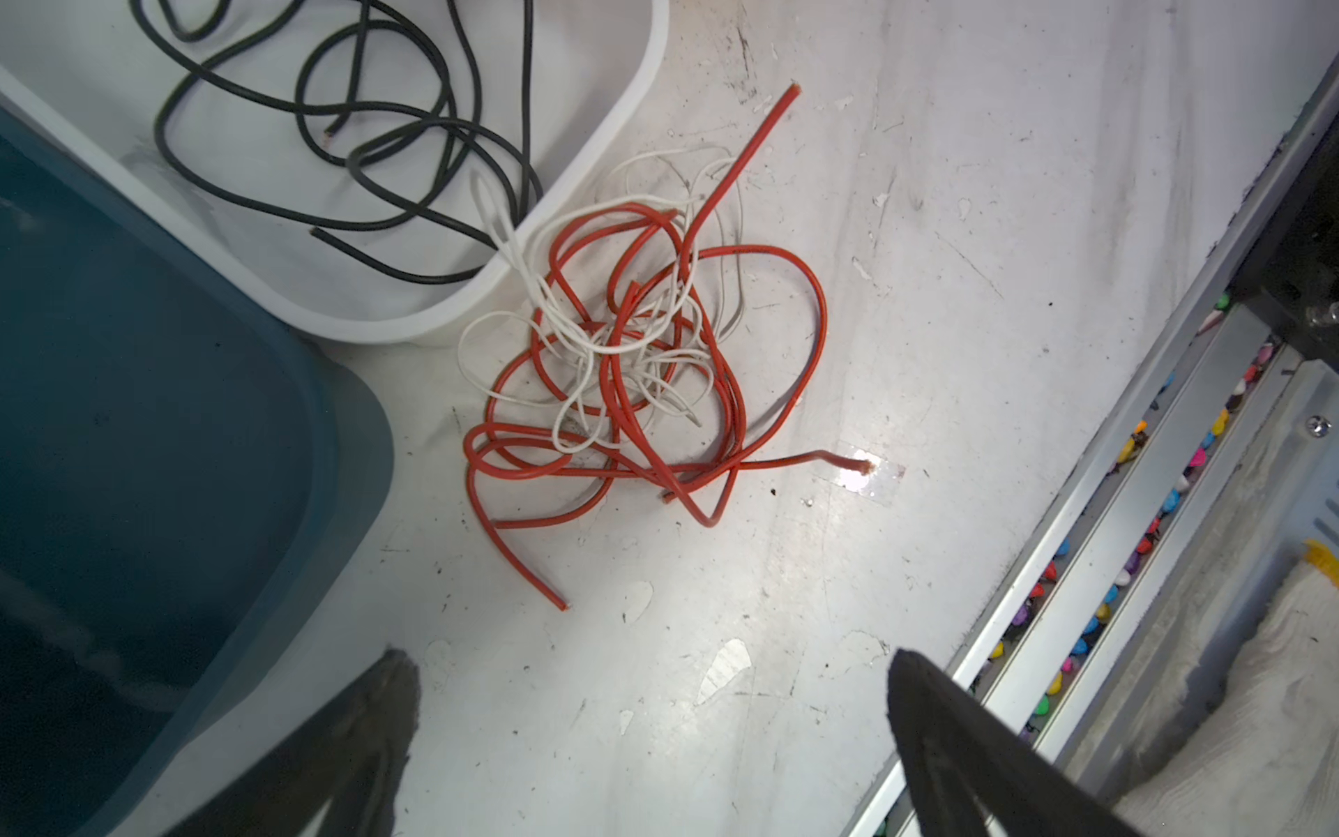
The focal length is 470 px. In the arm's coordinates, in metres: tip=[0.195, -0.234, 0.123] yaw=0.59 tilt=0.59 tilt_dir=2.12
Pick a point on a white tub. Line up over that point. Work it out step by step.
White tub: at (602, 145)
Going straight down, the gripper lands at: (645, 572)
Gap right in the picture ≈ -0.015 m
Gap up in the picture ≈ 0.132 m
Picture right, in the arm's axes = (cos(yaw), sin(yaw)) = (cos(0.59), sin(0.59)) = (0.831, 0.556)
Picture up, in the arm's axes = (-sin(yaw), cos(yaw)) = (-0.556, 0.831)
Move = gap right * picture right + gap up * picture up = -0.015 * (0.831, 0.556) + 0.132 * (-0.556, 0.831) = (-0.086, 0.101) m
Goal = tip + move = (0.195, -0.234) + (-0.086, 0.101) = (0.109, -0.133) m
Length of the move = sqrt((-0.086)^2 + 0.101^2) = 0.133 m
Already lined up (within 0.02 m)? 0.133 >= 0.02, so no
